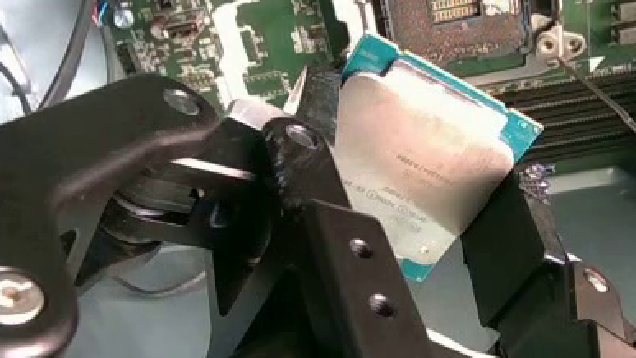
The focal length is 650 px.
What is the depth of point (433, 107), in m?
0.14
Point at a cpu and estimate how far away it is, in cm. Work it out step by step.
Pixel: (431, 146)
Edges: (339, 93), (481, 207)
Span in pixels = √((481 − 339)² + (207 − 93)²) = 182 px
Physical span ≈ 4.2 cm
Depth = focal length × physical span ÷ span in pixels = 650 × 4.2 ÷ 182 = 15.0 cm
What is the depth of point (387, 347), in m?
0.07
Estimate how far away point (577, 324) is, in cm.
10.3
